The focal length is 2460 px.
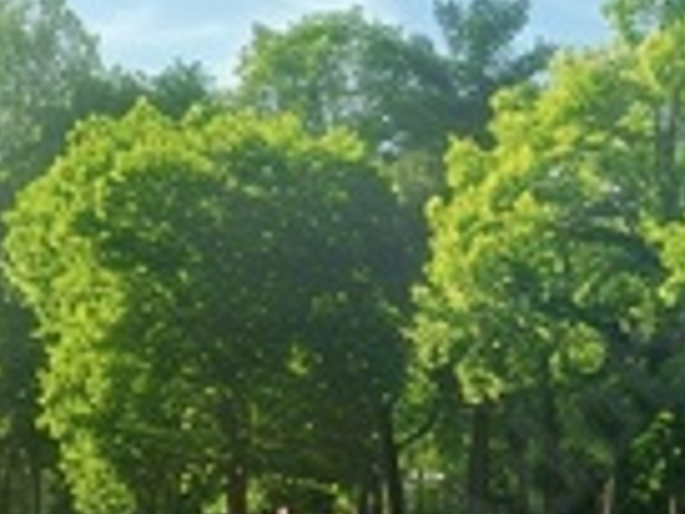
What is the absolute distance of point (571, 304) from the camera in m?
42.6

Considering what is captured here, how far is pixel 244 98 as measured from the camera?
6323cm

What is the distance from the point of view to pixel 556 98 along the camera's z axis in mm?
44047

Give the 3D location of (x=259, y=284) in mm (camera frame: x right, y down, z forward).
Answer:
(-1185, 465, 43144)

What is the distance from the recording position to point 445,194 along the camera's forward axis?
5535 centimetres

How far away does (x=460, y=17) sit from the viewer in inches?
2401

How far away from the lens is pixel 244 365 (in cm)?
4325

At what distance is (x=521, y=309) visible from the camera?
41448 mm

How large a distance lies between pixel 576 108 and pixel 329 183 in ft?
15.4

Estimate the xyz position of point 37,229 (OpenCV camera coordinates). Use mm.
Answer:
(-5468, -533, 50675)

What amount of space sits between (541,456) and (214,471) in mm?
8628

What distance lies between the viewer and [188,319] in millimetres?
43002

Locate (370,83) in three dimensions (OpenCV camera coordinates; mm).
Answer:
(853, -4110, 60132)

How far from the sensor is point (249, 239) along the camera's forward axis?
43452mm
